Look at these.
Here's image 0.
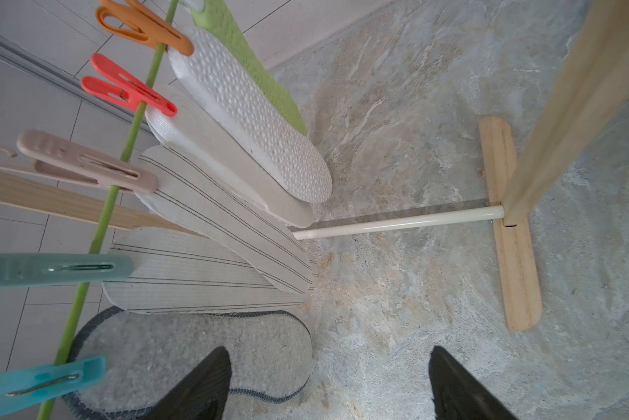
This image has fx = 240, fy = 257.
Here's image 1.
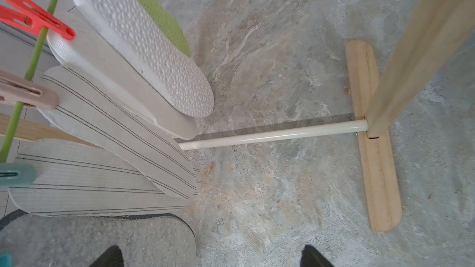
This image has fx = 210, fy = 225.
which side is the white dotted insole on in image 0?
Left

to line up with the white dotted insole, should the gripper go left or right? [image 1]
Left

